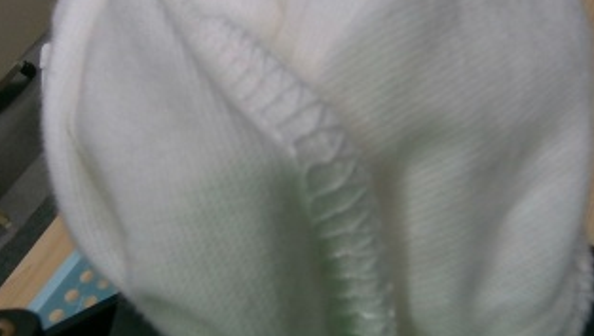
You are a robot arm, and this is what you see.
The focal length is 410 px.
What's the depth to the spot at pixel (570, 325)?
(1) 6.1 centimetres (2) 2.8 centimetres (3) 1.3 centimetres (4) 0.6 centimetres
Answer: 1
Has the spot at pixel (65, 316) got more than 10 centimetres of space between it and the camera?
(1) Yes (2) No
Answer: 1
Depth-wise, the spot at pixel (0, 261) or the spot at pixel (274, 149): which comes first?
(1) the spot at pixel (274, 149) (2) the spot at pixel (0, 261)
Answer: 1
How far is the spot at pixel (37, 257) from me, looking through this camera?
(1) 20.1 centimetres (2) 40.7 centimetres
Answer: 2
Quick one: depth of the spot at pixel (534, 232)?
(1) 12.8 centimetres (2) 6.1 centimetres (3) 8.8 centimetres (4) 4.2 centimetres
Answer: 2
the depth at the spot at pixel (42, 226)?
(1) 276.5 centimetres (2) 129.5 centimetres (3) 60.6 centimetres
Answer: 2
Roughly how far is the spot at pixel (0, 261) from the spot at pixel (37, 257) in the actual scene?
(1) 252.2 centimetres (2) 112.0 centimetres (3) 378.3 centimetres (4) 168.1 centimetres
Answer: 2
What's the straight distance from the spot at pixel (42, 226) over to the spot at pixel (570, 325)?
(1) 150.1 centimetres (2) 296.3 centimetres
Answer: 1
